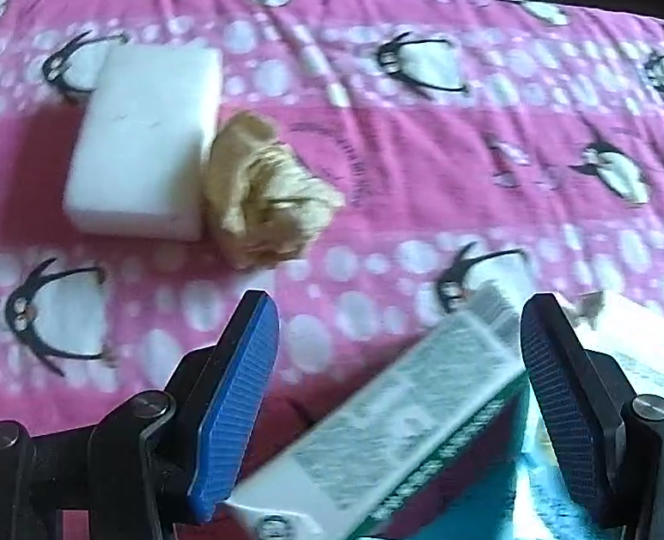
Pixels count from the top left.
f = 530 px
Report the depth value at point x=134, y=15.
Approximately 271 millimeters.
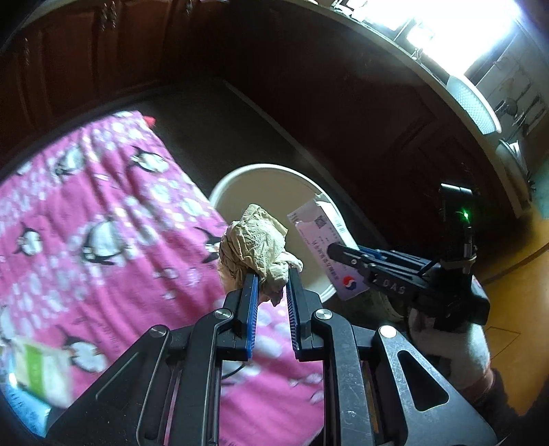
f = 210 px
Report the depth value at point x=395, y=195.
Approximately 873 millimeters.
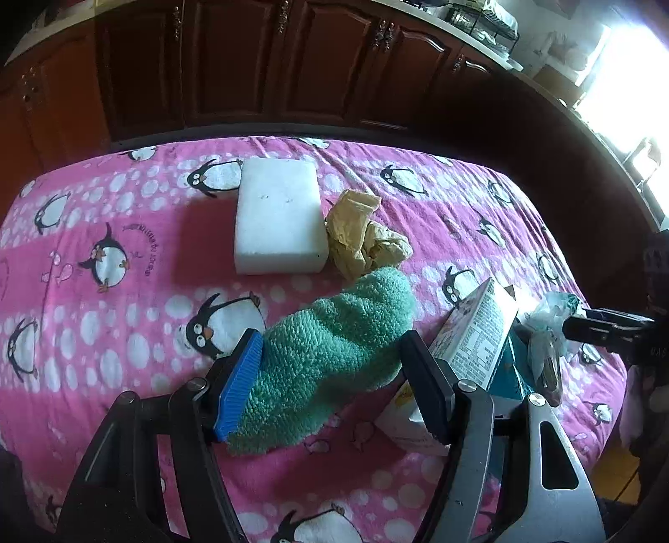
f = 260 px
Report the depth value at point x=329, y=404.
Approximately 111 millimeters.
